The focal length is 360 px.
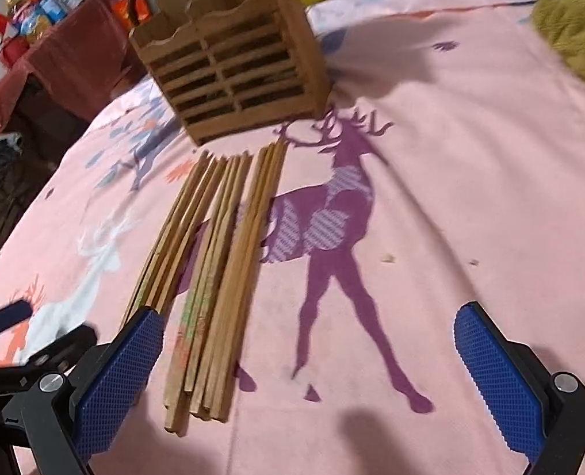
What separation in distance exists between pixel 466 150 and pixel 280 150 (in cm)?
13.9

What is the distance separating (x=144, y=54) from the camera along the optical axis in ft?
0.887

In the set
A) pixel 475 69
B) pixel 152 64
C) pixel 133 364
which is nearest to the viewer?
pixel 133 364

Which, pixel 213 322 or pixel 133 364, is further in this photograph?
pixel 213 322

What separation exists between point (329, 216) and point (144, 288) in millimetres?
140

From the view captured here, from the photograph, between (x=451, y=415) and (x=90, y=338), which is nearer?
(x=451, y=415)

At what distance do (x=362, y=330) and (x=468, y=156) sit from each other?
0.399 feet

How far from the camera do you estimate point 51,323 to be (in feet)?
0.861

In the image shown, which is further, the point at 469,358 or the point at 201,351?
the point at 201,351

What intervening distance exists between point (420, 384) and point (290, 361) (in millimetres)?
63

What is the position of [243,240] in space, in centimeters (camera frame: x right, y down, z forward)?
(-3.1, 0.2, 22.4)

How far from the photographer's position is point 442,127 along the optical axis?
0.214 m

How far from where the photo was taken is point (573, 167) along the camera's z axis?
15.3 centimetres

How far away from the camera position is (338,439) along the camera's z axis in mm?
134

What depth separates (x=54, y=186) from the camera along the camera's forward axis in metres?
0.495

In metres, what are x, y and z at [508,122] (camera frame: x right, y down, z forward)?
(0.142, -0.073, 0.192)

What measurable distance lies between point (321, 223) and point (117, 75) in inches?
81.02

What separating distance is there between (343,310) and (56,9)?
2.116m

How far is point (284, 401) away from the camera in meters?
0.155

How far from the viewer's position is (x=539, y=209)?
0.151 meters

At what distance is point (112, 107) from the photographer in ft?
1.965

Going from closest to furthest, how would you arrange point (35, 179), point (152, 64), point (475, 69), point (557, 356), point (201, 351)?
point (557, 356) < point (201, 351) < point (475, 69) < point (152, 64) < point (35, 179)

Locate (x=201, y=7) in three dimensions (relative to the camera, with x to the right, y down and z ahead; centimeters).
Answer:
(-7.9, -18.7, 24.1)
